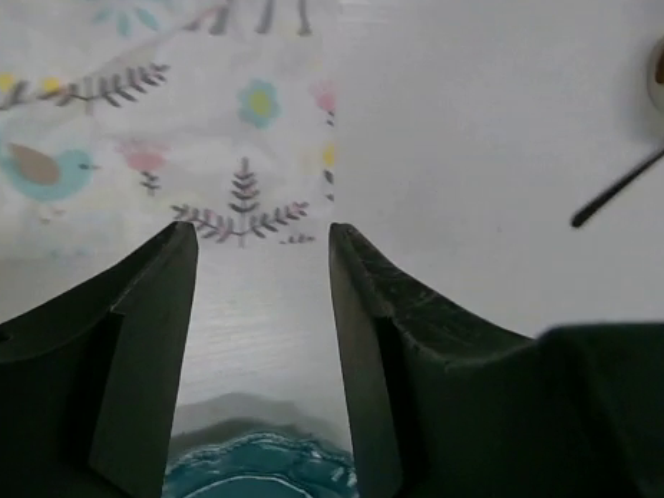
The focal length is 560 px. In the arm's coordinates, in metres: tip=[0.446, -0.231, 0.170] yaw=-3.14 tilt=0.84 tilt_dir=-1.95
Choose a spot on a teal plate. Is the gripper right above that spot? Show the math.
Teal plate: pixel (263, 471)
Where the gripper would land: (157, 168)
Offset right in the picture ≈ 0.054 m
Offset up in the picture ≈ -0.183 m
Picture right, in the arm's axes = (cos(yaw), sin(yaw)) = (cos(-3.14), sin(-3.14)) = (-1.000, -0.002)
Picture up, in the arm's axes = (-sin(yaw), cos(yaw)) = (0.002, -1.000)
Move = offset right × picture right + offset up × picture up = 0.054 × (-1.000, -0.002) + (-0.183) × (0.002, -1.000) = (-0.054, 0.183) m
Goal = tip + move = (0.446, -0.231) + (-0.054, 0.183) = (0.392, -0.048) m
Length of the move = √((-0.054)² + 0.183²) = 0.191 m
Lined up (within 0.02 m)? 0.191 ≥ 0.02, so no
